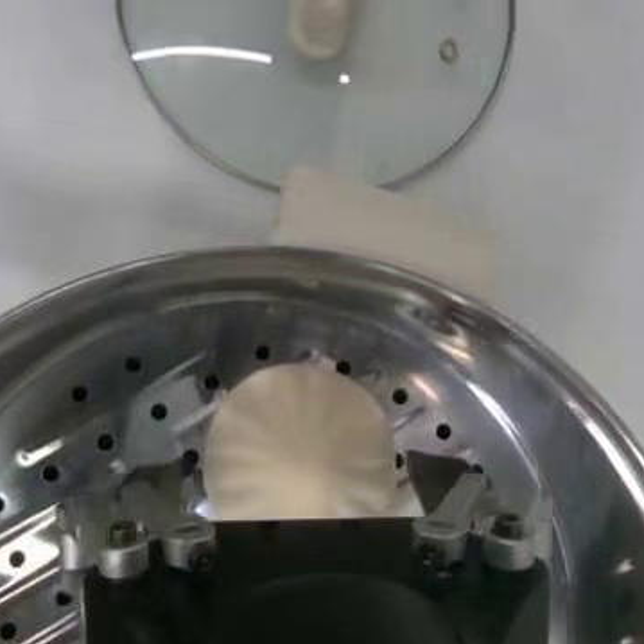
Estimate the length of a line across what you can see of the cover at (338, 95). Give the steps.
Physical size ~ 24.7 cm
Edge pixels: (147, 95), (494, 95)
Size in the image = 494 - 147 = 347 px
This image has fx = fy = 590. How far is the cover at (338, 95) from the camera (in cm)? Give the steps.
Distance from the camera = focal length * physical size / size in the image = 590 * 24.7 / 347 = 42.0 cm
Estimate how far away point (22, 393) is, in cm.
23.6
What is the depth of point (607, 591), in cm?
21.3
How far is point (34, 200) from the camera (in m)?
0.396
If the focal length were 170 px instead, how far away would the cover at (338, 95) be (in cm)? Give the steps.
Distance from the camera = focal length * physical size / size in the image = 170 * 24.7 / 347 = 12.1 cm
